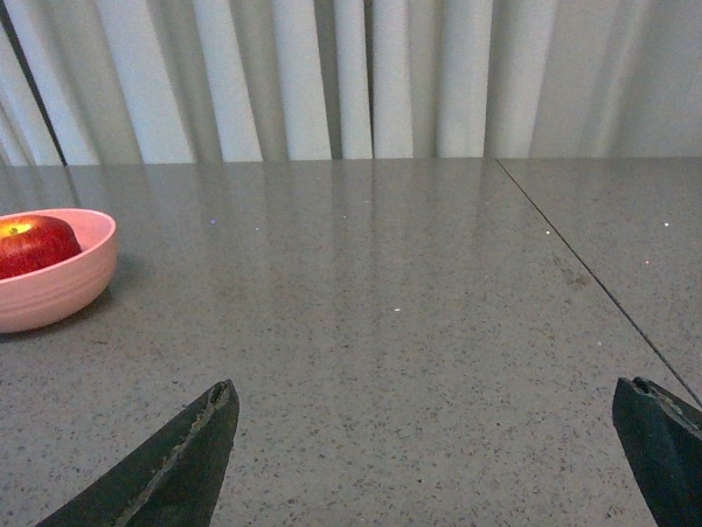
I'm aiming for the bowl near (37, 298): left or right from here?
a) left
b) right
a) left
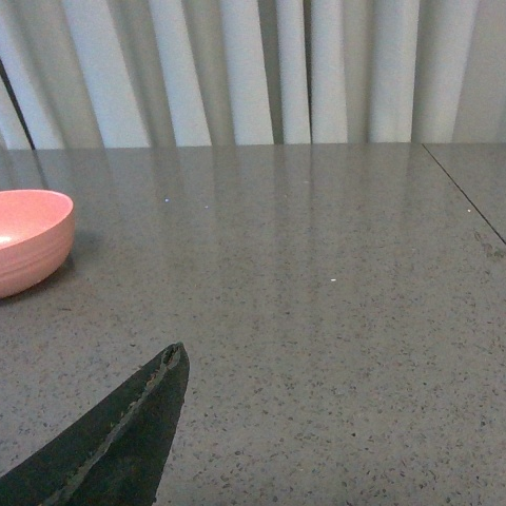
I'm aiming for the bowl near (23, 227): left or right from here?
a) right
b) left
b) left
